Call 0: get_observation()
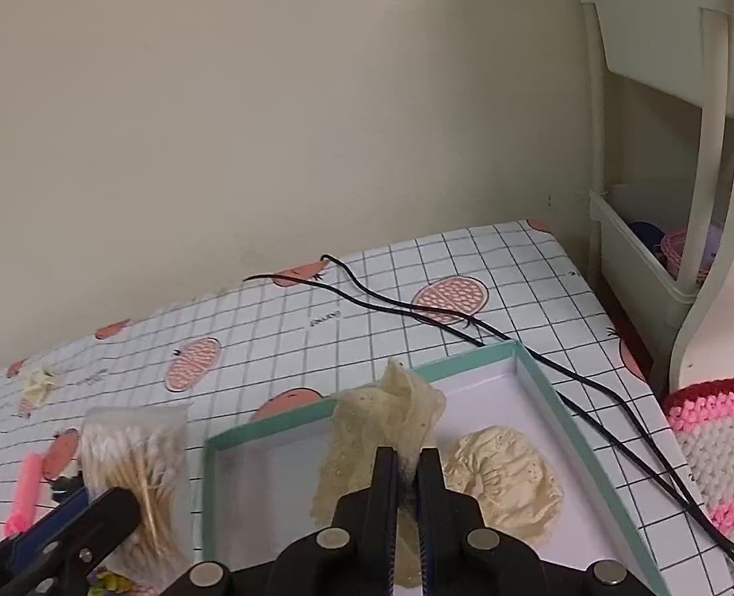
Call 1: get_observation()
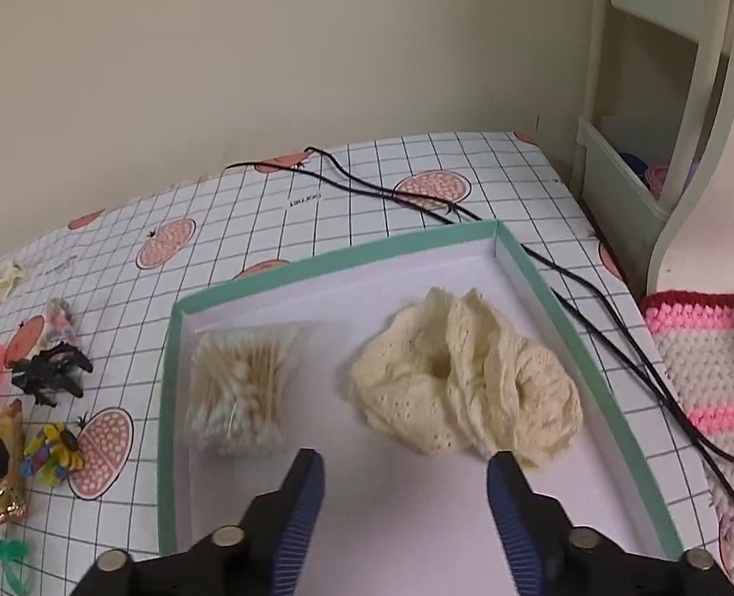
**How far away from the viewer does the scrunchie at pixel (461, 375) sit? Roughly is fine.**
Around 175 mm.

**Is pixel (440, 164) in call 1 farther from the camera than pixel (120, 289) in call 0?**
Nope.

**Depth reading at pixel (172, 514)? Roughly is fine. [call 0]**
Around 140 mm.

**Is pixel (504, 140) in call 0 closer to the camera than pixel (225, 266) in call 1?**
Nope.

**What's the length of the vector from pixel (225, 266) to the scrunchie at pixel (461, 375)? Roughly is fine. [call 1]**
Around 229 mm.

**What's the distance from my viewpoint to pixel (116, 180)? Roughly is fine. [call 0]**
Around 439 mm.

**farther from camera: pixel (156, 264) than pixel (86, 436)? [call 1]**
Yep.

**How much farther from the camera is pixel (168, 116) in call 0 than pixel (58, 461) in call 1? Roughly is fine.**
204 mm.

